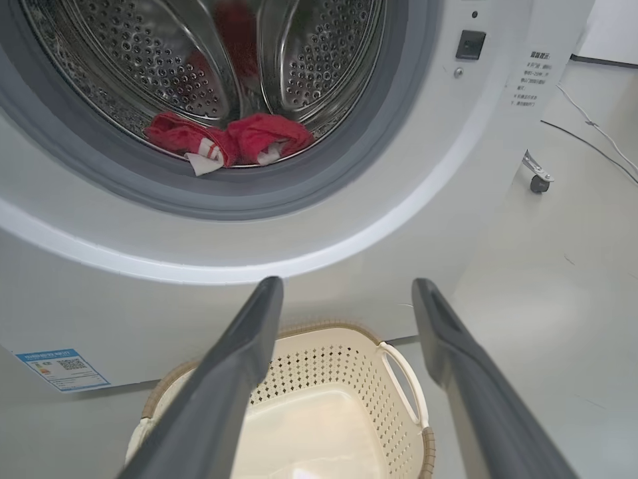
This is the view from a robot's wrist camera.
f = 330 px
Quick one: depth of the spot at 321,158 (inches)? A rough figure will do. Return JSON.
=> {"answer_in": 12}
How far off is the spot at 335,161 from whoever took this picture (inches)? A rough figure will do. Return JSON.
=> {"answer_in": 12}
The spot at 637,199 — depth (inches)? A rough figure will do. Return JSON.
=> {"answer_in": 36}
the camera and the spot at 632,105 more than 30 inches apart? Return JSON.
=> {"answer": true}
Can you tell how far the spot at 515,109 is from the camera (inches)? A rough figure will do. Return JSON.
=> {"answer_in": 10}
